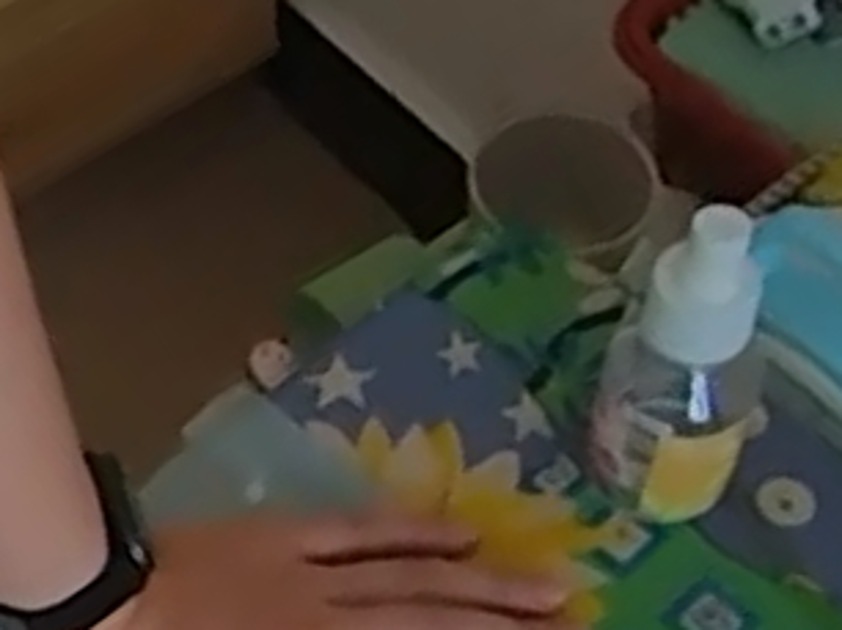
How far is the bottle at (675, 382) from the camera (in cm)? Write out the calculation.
Edges: (753, 219), (613, 491)
True span ~ 9.2 cm
Apparent span = sqrt((753 - 613)**2 + (491 - 219)**2) = 306 px
Focal length ~ 1700 px
Depth = focal length * true span / apparent span = 1700 * 9.2 / 306 = 51.1 cm
